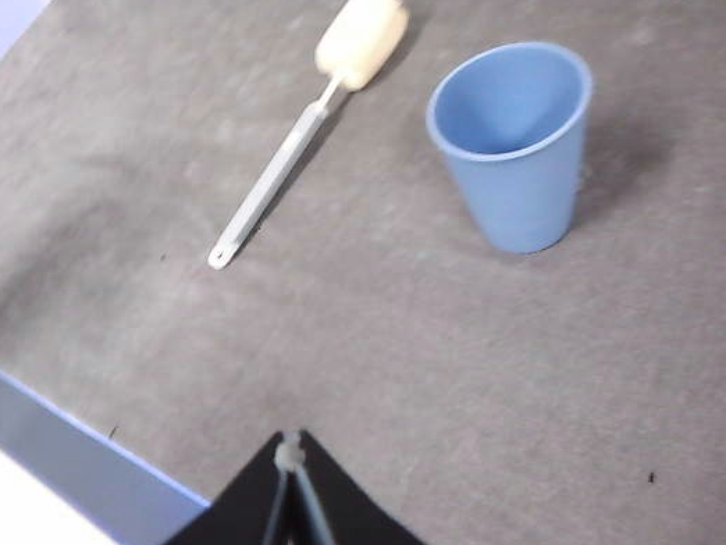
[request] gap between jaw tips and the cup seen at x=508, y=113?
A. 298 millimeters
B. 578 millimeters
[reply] A
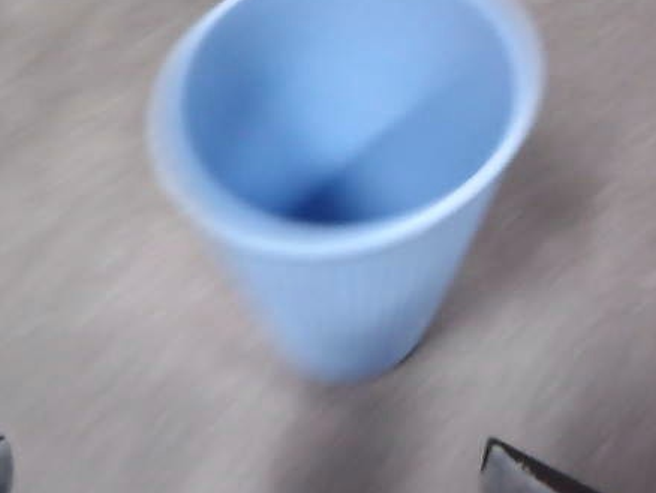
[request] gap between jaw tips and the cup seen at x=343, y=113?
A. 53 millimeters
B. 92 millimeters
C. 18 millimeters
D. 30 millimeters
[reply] B
